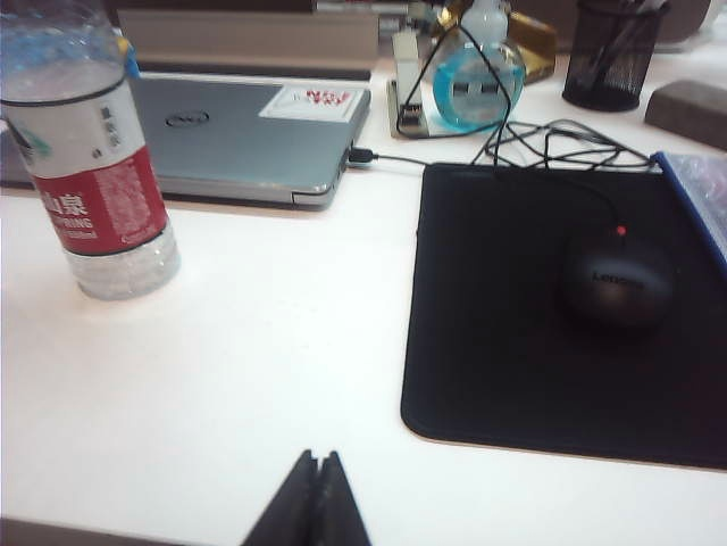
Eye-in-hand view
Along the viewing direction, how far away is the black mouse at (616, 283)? About 11.2 inches.
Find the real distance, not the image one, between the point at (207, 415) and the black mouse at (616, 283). About 8.9 inches.
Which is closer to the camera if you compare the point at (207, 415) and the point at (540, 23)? The point at (207, 415).
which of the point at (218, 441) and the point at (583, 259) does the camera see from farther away The point at (583, 259).
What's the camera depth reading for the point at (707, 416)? About 9.8 inches.
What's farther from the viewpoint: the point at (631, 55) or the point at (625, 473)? The point at (631, 55).
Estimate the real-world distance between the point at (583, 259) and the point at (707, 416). About 4.0 inches.
